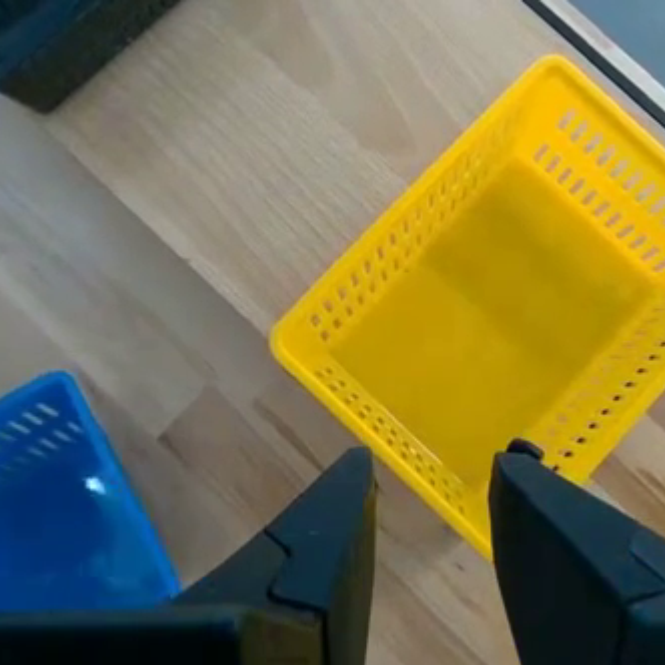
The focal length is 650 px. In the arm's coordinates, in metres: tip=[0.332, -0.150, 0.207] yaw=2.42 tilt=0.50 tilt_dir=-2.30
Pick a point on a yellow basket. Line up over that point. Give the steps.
Yellow basket: pixel (507, 319)
Going straight down, the gripper lands at: (401, 464)
Offset right in the image ≈ 0.052 m
Offset up in the image ≈ 0.066 m
Image right, in the arm's axes = (cos(yaw), sin(yaw)) = (cos(2.42), sin(2.42)) = (-0.751, 0.661)
Image up, in the arm's axes = (-sin(yaw), cos(yaw)) = (-0.661, -0.751)
Move = offset right × image right + offset up × image up = 0.052 × (-0.751, 0.661) + 0.066 × (-0.661, -0.751) = (-0.083, -0.015) m
Target = tip + move = (0.332, -0.150) + (-0.083, -0.015) = (0.249, -0.165) m
Length of the move = √((-0.083)² + (-0.015)²) = 0.084 m
Lined up already (within 0.02 m)? 0.084 ≥ 0.02, so no
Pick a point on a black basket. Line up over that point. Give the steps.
Black basket: pixel (27, 49)
Going straight down, the gripper lands at: (401, 464)
Offset right in the image ≈ -0.140 m
Offset up in the image ≈ 0.153 m
Image right, in the arm's axes = (cos(yaw), sin(yaw)) = (cos(2.42), sin(2.42)) = (-0.751, 0.661)
Image up, in the arm's axes = (-sin(yaw), cos(yaw)) = (-0.661, -0.751)
Move = offset right × image right + offset up × image up = -0.140 × (-0.751, 0.661) + 0.153 × (-0.661, -0.751) = (0.004, -0.207) m
Target = tip + move = (0.332, -0.150) + (0.004, -0.207) = (0.336, -0.357) m
Length of the move = √(0.004² + (-0.207)²) = 0.207 m
Lined up already (within 0.02 m)? 0.207 ≥ 0.02, so no
